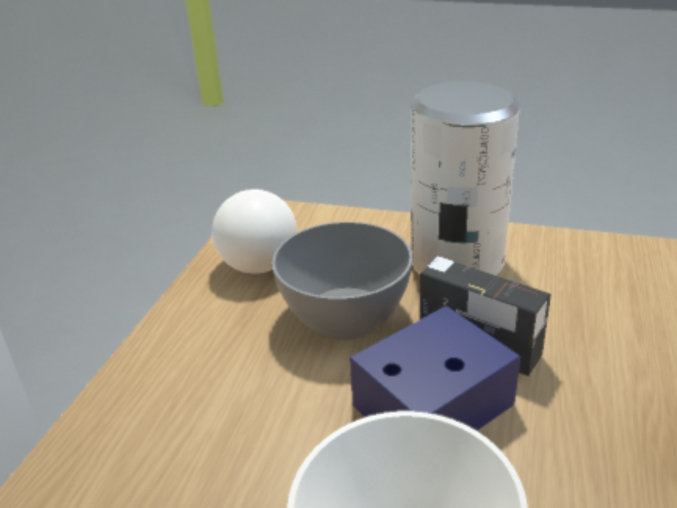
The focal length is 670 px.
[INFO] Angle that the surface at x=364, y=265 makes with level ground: 63 degrees
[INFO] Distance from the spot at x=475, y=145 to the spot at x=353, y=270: 12 cm
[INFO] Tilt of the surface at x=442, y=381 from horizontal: 0 degrees
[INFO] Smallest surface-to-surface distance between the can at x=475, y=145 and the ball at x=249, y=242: 8 cm
